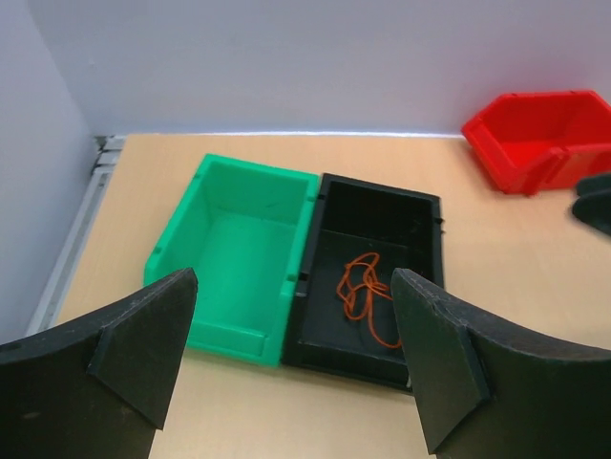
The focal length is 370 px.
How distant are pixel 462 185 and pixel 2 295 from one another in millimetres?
525

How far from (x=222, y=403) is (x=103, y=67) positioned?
0.412 meters

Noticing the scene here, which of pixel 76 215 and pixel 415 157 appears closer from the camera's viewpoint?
pixel 76 215

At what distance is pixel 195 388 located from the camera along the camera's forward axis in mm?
318

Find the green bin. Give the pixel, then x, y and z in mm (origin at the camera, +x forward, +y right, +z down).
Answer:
[238,229], at (417, -78, -6)

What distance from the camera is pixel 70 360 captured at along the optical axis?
0.072m

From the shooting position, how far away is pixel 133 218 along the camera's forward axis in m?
0.425

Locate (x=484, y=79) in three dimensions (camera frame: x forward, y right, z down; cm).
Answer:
(49.2, 23.4, -20.6)

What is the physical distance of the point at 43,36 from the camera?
41.7 cm

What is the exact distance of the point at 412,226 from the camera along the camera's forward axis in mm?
390

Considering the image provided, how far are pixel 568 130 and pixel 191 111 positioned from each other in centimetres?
53.9

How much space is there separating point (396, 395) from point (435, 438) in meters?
0.238

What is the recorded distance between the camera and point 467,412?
0.083 metres

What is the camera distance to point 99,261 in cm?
38.8

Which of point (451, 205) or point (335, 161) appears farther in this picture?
point (335, 161)

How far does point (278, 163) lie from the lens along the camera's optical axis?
49.6 cm

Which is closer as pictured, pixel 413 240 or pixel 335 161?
pixel 413 240

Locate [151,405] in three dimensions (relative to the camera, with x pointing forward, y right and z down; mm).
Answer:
(109, -46, 50)
